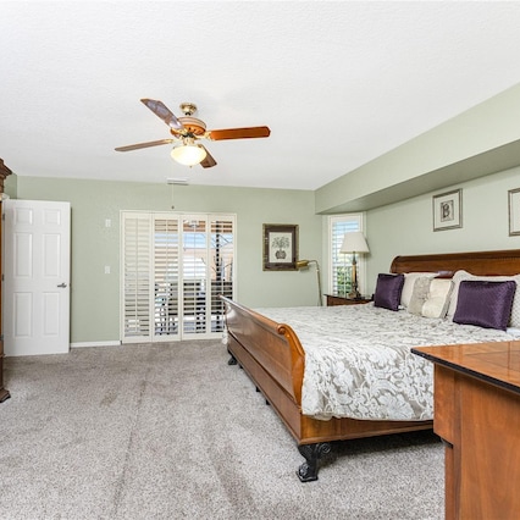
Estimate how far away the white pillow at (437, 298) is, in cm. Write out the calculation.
Edges: (442, 278), (432, 318)
Real size ≈ 38.6 cm
Apparent size = sqrt((442 - 432)^2 + (318 - 278)^2) = 41 px
Focal length ≈ 320 px
Distance from the camera = focal length * real size / apparent size = 320 * 38.6 / 41 = 301.3 cm
